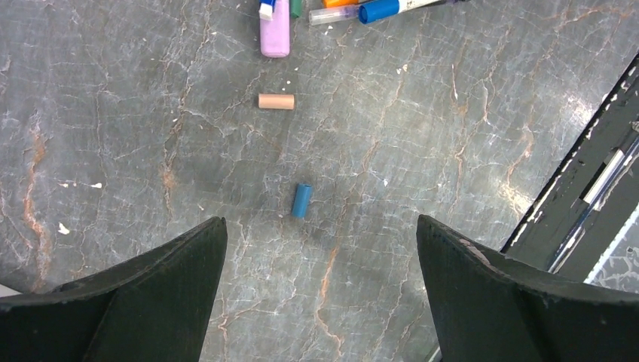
Operator: what's the side-to-side gap from the fingers to the blue pen cap @ (304, 188)
A rough figure will do.
Robot: Left 15 mm.
Operator: Along the direction of approach, how far does the blue pen cap @ (304, 188) lie ahead of the tips? A rough figure will do.
Robot: Around 104 mm.
